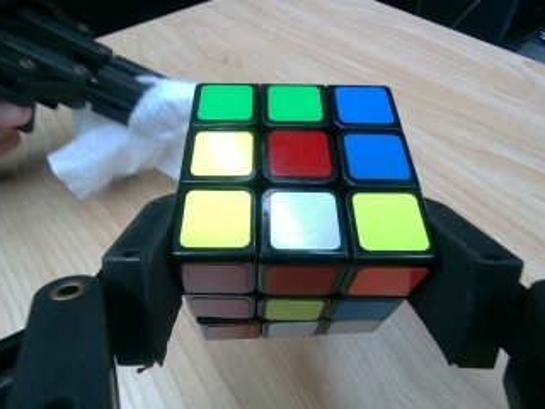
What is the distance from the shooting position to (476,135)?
0.262 m

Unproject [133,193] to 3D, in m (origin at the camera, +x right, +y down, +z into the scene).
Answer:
(-0.092, -0.007, 0.240)

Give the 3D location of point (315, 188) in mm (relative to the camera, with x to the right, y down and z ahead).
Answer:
(9, -3, 76)

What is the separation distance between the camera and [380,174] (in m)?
0.078

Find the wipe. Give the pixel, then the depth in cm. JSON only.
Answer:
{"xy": [120, 145], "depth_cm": 19.1}

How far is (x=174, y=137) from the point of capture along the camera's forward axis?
191mm

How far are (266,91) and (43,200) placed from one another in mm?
213

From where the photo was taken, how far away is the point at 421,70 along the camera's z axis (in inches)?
12.63

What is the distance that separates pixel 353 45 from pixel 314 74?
2.54 inches

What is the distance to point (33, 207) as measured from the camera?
0.236 metres

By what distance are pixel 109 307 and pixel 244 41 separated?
36.3 centimetres

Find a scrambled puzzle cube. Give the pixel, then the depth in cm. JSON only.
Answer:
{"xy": [302, 193], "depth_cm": 7.5}

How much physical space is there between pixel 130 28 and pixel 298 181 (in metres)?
0.425

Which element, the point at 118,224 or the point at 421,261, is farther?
the point at 118,224

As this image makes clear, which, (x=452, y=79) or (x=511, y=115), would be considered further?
(x=452, y=79)

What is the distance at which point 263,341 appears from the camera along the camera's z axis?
0.565 ft

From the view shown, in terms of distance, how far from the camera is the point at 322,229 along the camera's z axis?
0.070 metres

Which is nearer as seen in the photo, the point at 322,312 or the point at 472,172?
the point at 322,312

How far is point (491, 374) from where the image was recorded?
160 mm
